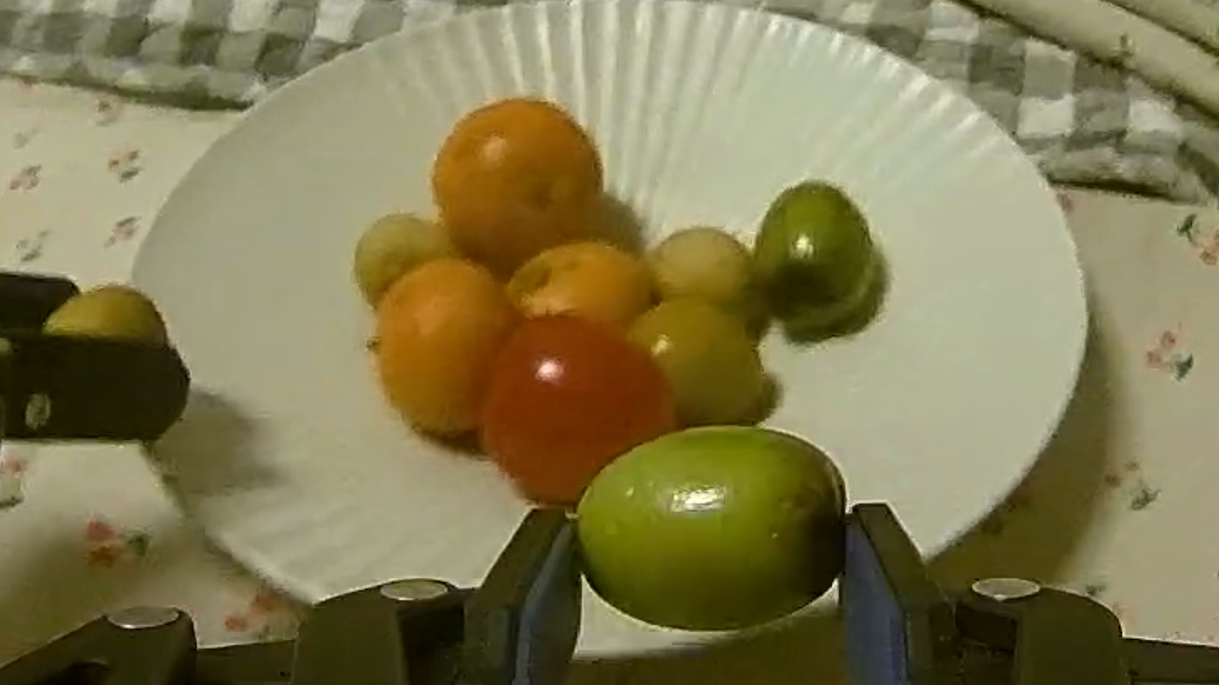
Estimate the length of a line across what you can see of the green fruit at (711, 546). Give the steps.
Physical size: about 2.3 cm
Edges: (711, 427), (711, 630)
Size in the image = 630 - 427 = 203 px
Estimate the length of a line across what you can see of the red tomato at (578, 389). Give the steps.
Physical size: about 3.7 cm
Edges: (490, 456), (636, 346)
Size in the image = sqrt((636 - 490)^2 + (456 - 346)^2) = 183 px
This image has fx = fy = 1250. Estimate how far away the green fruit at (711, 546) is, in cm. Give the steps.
Depth = focal length * physical size / size in the image = 1250 * 2.3 / 203 = 14.2 cm
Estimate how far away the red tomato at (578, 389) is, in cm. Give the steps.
Depth = focal length * physical size / size in the image = 1250 * 3.7 / 183 = 25.3 cm
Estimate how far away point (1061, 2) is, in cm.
34.2
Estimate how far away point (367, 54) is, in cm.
33.0
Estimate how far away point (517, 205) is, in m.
0.29
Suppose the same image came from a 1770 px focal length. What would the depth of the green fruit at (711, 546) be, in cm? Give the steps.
Depth = focal length * physical size / size in the image = 1770 * 2.3 / 203 = 20.1 cm
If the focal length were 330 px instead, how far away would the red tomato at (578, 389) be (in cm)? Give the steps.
Depth = focal length * physical size / size in the image = 330 * 3.7 / 183 = 6.7 cm
